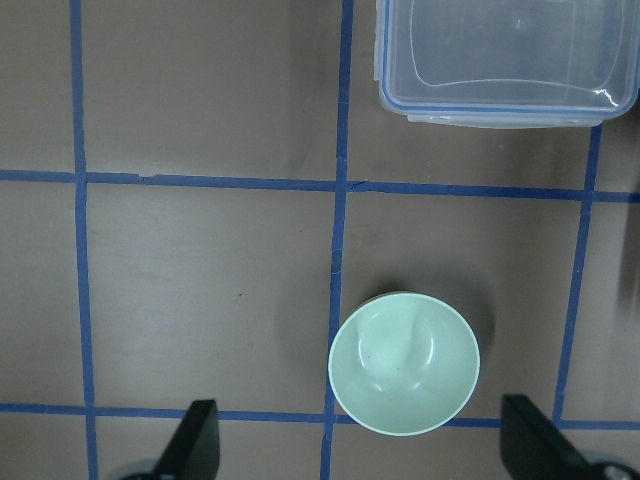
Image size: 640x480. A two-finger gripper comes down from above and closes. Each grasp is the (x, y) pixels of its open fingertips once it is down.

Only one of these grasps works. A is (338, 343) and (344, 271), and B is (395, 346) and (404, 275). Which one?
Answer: B

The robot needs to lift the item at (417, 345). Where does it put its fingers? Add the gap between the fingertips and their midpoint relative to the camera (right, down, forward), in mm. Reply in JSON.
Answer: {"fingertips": [[397, 351], [473, 320]], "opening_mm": 79, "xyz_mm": [108, 92, 446]}

